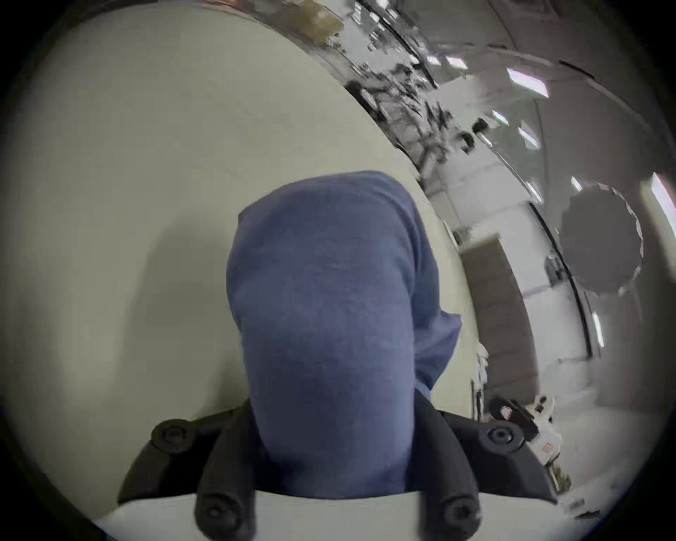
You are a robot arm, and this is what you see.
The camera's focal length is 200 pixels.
Depth-wise, pixel (436, 201) or pixel (432, 143): which comes first?
pixel (432, 143)
Is pixel (214, 318) nearer the camera than pixel (502, 186), or is it the reverse?
pixel (214, 318)
Estimate depth: pixel (181, 307). (in m)
0.07m
